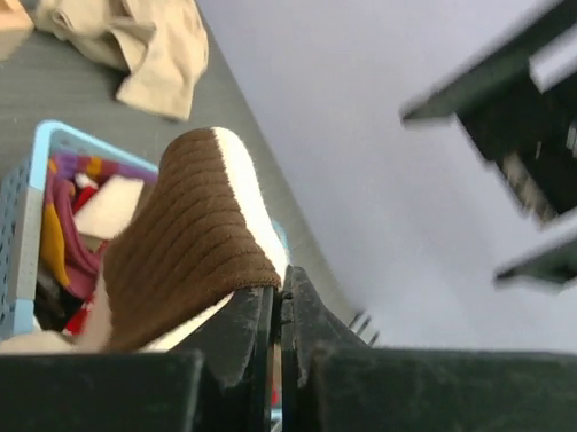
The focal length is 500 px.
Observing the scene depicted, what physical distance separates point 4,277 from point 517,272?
31.9 cm

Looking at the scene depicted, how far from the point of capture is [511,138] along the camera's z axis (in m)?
0.293

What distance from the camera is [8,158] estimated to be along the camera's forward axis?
0.417 meters

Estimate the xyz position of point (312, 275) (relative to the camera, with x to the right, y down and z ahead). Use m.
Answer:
(0.037, 0.092, 0.766)

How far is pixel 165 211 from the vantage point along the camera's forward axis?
0.500ft

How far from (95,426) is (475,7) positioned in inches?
30.50

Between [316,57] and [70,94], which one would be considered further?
[316,57]

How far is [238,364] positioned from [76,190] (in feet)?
1.179

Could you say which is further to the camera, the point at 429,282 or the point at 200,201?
the point at 429,282

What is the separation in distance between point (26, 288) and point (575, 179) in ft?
1.075

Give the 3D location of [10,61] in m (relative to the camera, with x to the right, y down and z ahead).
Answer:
(-0.262, -0.146, 0.461)

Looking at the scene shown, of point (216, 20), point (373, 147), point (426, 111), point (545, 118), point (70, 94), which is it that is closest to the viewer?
point (426, 111)

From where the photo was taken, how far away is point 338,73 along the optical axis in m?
0.783

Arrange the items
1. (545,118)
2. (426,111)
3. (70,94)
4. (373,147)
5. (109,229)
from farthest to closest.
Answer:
(373,147) → (70,94) → (109,229) → (545,118) → (426,111)

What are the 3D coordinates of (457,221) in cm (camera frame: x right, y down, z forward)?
(25.5, 0.9, 75.1)

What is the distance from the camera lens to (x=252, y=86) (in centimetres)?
84.3

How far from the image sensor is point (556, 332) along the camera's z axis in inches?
28.57

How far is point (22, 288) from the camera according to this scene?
0.292 m

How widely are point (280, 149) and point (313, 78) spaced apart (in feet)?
0.424

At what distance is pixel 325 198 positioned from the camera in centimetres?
82.6

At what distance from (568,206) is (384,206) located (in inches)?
19.81

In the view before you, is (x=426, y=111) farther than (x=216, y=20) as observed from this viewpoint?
No

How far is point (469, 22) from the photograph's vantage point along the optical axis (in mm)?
695
